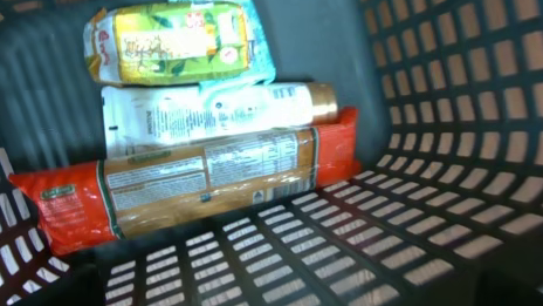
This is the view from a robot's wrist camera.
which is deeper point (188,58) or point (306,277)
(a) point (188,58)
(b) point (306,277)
a
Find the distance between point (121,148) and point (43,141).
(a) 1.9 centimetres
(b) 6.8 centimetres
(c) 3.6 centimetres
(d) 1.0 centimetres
b
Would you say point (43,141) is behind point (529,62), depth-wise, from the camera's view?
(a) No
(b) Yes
b
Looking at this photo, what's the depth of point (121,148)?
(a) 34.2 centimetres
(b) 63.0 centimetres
a
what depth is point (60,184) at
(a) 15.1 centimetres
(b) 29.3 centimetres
b
